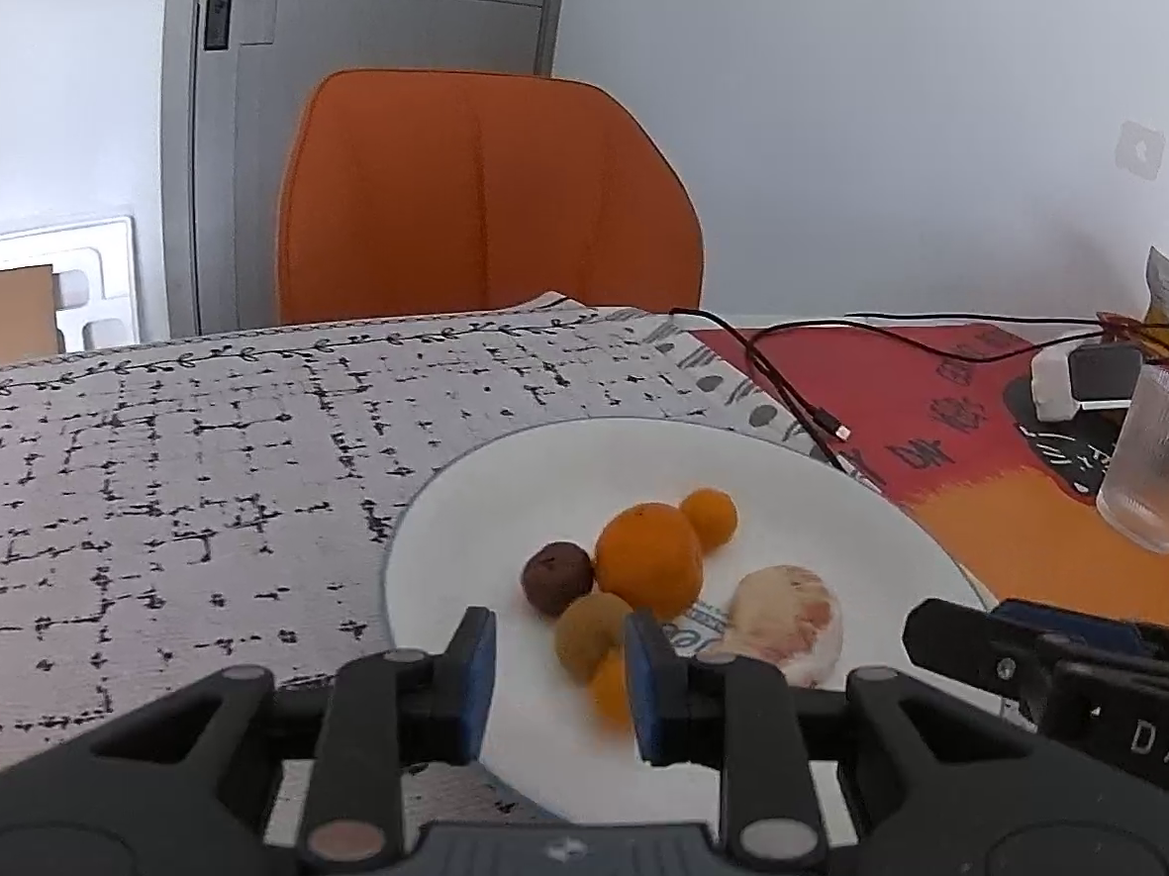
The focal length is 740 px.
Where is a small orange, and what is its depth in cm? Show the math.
Pixel: (645, 555)
Opposite edges: (603, 531), (702, 581)
Size in pixels = sqrt((702 - 603)**2 + (581 - 531)**2) = 111 px
Physical size ~ 3.8 cm
Depth = focal length * physical size / size in pixels = 740 * 3.8 / 111 = 25.3 cm
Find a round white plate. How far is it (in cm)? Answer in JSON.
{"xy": [546, 483], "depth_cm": 28.2}
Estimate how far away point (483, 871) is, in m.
0.055
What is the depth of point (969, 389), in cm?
53.9
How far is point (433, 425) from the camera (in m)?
0.354
